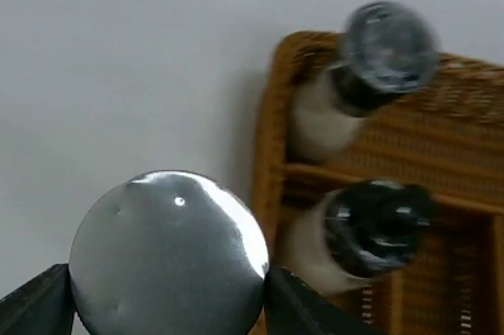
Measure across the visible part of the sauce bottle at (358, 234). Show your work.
Physical size: about 5.6 cm
Endpoints: (335, 191), (379, 274)
Apparent size = sqrt((379 - 335)^2 + (274 - 191)^2) = 94 px
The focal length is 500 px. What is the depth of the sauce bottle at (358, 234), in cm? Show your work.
Distance from the camera = focal length * physical size / apparent size = 500 * 5.6 / 94 = 29.8 cm
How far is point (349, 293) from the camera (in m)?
0.387
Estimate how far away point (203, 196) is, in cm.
14.0
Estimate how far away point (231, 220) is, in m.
0.139
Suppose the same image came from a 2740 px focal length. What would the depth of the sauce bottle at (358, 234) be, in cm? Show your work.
Distance from the camera = focal length * physical size / apparent size = 2740 * 5.6 / 94 = 163.2 cm
